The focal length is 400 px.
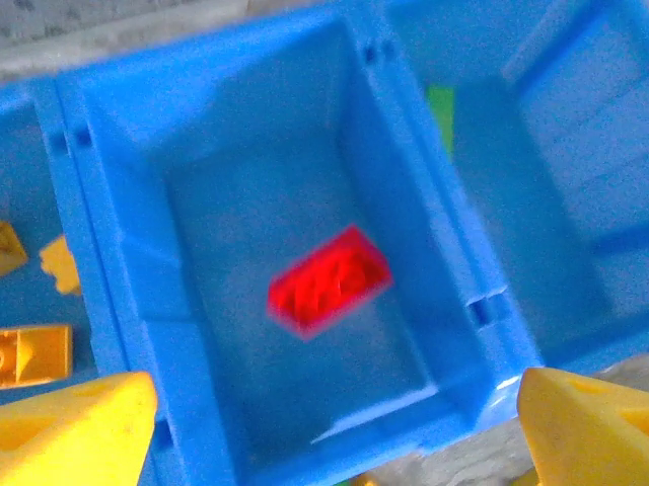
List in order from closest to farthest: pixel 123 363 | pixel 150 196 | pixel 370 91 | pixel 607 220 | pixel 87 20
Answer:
pixel 123 363 → pixel 370 91 → pixel 150 196 → pixel 607 220 → pixel 87 20

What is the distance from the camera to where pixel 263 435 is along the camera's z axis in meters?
0.258

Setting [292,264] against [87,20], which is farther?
[87,20]

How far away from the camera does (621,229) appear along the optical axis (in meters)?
0.262

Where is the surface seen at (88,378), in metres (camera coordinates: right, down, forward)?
(-0.158, 0.088, 0.258)

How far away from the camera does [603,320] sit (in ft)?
0.940

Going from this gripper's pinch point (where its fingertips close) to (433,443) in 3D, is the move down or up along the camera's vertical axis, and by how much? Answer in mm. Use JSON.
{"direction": "down", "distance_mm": 74}

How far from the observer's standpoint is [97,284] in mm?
166

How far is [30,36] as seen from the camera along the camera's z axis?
31.8cm

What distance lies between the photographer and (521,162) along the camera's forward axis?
31.0 centimetres

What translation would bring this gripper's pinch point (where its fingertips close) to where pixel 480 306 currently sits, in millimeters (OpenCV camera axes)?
(65, -7, 82)

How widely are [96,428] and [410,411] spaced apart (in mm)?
201

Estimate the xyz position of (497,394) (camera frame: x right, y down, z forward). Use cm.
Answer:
(7.5, 6.7, 17.6)

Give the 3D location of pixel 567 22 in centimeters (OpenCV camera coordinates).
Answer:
(15.1, -14.0, 24.9)

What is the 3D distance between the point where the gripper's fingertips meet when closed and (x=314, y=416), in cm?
18.8

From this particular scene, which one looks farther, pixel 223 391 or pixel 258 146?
pixel 258 146

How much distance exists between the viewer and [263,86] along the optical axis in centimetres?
23.1

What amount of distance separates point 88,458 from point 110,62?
185 mm

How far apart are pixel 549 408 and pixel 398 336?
0.198m

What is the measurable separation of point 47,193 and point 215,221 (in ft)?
0.358

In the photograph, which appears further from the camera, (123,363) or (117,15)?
(117,15)

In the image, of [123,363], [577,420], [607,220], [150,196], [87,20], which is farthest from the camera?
[87,20]

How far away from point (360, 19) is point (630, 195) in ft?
0.654

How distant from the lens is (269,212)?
11.35 inches

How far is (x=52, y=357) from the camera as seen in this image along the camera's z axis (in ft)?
0.765

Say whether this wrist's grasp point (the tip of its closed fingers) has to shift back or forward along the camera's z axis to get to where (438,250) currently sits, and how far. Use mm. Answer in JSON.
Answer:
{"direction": "forward", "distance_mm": 88}

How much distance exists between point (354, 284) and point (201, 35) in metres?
0.154
